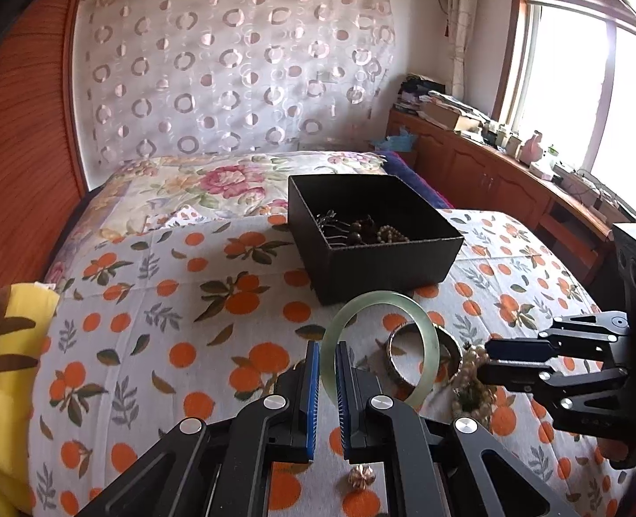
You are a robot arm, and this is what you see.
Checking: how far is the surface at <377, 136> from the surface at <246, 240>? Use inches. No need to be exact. 86
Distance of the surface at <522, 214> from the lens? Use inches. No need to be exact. 43
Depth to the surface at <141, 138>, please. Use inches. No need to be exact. 60
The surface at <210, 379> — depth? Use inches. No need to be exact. 6
